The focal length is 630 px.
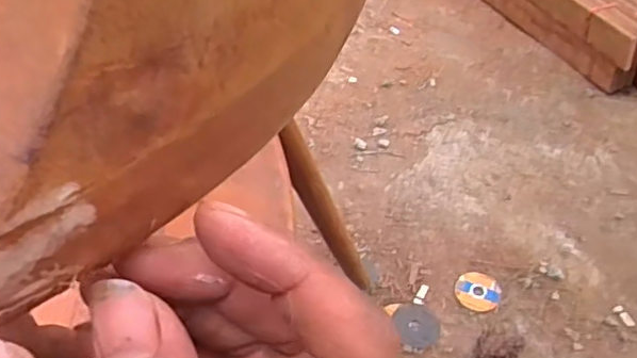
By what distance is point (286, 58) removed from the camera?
146mm

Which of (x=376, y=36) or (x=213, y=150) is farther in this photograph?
(x=376, y=36)

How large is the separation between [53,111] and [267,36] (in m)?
0.05

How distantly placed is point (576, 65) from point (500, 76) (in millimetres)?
155

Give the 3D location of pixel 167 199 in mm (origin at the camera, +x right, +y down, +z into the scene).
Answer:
(-31, 4, 135)

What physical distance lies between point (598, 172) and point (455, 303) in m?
0.39

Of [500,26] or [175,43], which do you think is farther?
[500,26]

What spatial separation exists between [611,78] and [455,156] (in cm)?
36.6

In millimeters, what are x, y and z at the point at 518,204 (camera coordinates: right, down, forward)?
(326, 41, 1012)

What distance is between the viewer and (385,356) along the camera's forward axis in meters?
0.14

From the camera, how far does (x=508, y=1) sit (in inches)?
56.92

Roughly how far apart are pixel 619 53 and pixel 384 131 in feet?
1.52

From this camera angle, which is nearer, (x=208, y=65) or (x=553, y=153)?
(x=208, y=65)

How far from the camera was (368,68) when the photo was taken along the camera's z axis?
52.87 inches

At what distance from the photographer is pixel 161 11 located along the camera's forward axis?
106 millimetres

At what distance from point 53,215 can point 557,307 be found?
860 millimetres

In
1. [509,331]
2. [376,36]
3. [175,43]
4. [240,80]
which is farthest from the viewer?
[376,36]

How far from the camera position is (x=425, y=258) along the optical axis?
933 mm

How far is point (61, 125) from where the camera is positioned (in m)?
0.10

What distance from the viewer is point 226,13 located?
119mm

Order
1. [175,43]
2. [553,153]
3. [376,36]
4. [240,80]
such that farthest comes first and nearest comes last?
1. [376,36]
2. [553,153]
3. [240,80]
4. [175,43]

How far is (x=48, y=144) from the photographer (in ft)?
0.34

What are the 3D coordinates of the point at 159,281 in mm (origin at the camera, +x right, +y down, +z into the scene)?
(-36, 23, 147)
